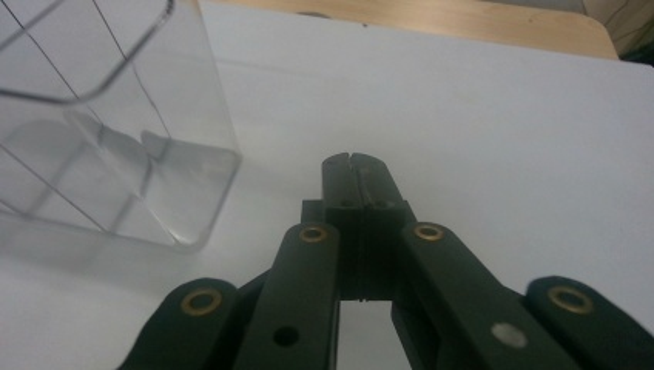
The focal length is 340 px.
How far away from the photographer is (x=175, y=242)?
0.494 ft

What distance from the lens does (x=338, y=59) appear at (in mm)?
230

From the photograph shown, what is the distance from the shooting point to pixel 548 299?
5.7 cm

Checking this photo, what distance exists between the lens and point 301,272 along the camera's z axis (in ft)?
0.207

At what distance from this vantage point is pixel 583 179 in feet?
0.583

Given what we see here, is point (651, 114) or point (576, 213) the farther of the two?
point (651, 114)

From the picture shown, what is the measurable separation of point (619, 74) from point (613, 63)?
12 mm

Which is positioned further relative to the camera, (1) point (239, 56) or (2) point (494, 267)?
(1) point (239, 56)

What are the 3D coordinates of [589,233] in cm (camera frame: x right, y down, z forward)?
(12.6, 2.3, 15.9)

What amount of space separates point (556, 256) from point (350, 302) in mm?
97

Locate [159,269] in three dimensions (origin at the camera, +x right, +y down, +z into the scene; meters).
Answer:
(-0.072, 0.036, 0.143)

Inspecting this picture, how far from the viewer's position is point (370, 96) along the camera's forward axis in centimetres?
20.9

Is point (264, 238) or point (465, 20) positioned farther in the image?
point (465, 20)

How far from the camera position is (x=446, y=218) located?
162mm

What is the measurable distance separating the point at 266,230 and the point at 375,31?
177 millimetres

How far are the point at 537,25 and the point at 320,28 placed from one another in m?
0.198

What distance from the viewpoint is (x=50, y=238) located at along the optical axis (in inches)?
5.91
